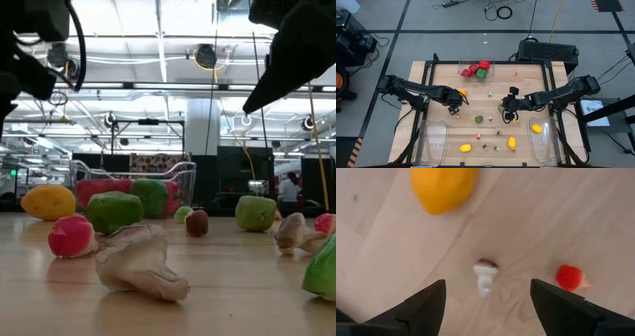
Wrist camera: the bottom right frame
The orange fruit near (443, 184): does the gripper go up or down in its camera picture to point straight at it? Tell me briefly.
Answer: Looks like up.
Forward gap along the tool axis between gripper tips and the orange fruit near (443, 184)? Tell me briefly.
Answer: Approx. 0.044 m.
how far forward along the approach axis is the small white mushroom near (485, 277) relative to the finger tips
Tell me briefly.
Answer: 0.073 m or so.
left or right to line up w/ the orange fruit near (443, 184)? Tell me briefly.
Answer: That's left.
